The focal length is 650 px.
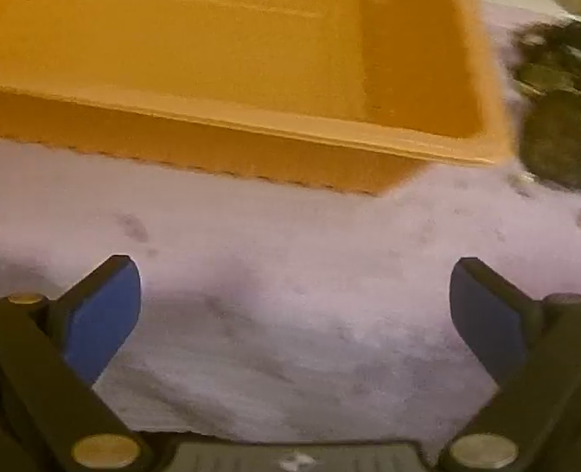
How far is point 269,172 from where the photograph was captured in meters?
0.283

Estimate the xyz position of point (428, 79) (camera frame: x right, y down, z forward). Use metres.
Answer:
(0.067, -0.074, 0.300)

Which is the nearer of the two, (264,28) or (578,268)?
(578,268)

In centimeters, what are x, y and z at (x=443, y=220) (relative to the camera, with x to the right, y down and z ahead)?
(7.2, -0.6, 29.8)

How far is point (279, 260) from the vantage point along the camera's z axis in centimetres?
27.4

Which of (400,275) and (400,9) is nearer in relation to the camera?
(400,275)

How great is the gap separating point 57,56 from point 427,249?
0.708 feet

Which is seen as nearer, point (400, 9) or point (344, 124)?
point (344, 124)

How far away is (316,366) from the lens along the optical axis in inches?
9.99

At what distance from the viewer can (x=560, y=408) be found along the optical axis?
0.069m

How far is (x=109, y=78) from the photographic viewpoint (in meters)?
0.319

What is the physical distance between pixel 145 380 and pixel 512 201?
19.5 centimetres

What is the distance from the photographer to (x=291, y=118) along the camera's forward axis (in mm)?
230

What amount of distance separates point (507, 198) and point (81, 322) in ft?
0.842

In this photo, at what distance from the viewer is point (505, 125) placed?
249 millimetres

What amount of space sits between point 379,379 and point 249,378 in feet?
0.168

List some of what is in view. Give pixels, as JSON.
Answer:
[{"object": "empty orange tray", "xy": [175, 125]}]

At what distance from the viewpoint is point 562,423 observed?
2.73 inches
